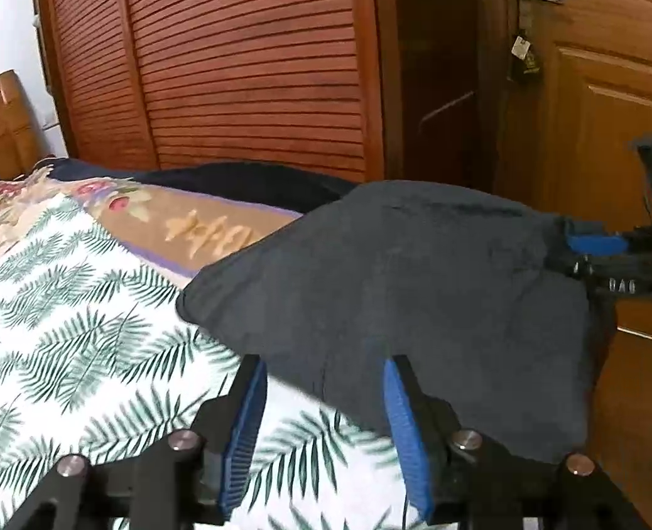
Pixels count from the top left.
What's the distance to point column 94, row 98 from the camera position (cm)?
Looking through the camera, point column 94, row 98 is about 104.0 cm away.
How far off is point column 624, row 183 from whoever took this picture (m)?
The distance between the lens and point column 624, row 183 is 0.799 m.
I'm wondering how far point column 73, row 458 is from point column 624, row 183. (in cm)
The direct distance between point column 624, row 183 and point column 73, row 458 works out to 116.6 cm.
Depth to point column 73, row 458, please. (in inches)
From the lens, point column 73, row 458 is about 2.6 in away.
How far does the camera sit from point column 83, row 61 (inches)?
The z-distance from the camera to point column 83, row 61 is 38.9 in.
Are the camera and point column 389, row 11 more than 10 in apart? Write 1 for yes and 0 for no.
1
